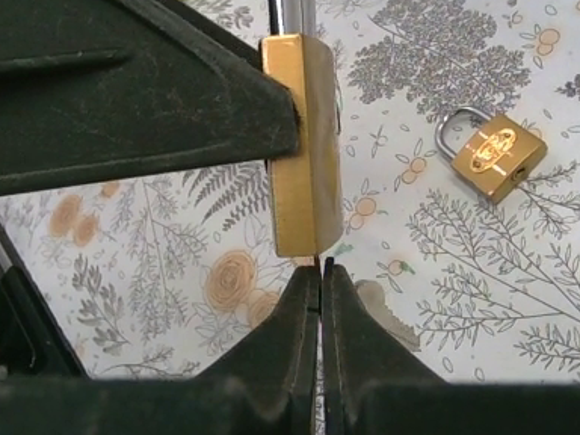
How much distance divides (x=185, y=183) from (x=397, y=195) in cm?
17.6

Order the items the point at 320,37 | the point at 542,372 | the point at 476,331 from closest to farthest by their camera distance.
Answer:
the point at 542,372 → the point at 476,331 → the point at 320,37

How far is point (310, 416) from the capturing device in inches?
2.46

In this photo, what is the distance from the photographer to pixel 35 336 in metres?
0.468

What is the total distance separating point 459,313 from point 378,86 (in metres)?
0.154

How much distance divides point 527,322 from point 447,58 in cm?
16.1

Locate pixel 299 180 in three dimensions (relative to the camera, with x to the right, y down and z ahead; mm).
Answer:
(2, -7, 119)

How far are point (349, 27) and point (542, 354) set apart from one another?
0.816ft

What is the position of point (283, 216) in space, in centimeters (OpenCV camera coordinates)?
(-0.1, 0.0, 12.1)

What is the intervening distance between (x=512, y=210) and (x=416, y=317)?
0.069m

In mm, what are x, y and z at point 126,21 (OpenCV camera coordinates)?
(-31, -37, 113)

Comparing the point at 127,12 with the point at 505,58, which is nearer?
the point at 127,12

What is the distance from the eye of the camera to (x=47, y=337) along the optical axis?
0.457m

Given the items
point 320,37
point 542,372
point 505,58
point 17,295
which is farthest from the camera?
point 17,295

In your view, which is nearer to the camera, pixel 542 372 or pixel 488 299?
pixel 542 372

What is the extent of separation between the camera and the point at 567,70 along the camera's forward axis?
287 millimetres

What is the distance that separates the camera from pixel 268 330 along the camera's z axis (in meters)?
0.101

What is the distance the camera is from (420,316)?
283mm

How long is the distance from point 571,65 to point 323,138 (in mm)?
220

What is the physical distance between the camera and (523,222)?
27.0 centimetres

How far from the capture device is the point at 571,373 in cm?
23.3

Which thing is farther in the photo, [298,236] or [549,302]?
[549,302]

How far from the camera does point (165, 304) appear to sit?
1.293ft
